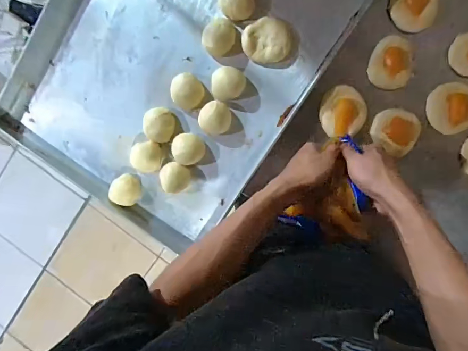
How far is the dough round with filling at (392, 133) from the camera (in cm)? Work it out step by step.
Endpoints: (375, 115), (414, 145)
Real size ≈ 7.8 cm
Apparent size = √((414 - 375)² + (145 - 115)²) = 49 px
Focal length ≈ 330 px
Distance from the camera = focal length · real size / apparent size = 330 · 7.8 / 49 = 52.5 cm
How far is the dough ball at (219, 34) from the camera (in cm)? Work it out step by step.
Endpoints: (218, 16), (218, 57)
Real size ≈ 6.6 cm
Apparent size = 57 - 16 = 41 px
Distance from the camera = focal length · real size / apparent size = 330 · 6.6 / 41 = 53.1 cm
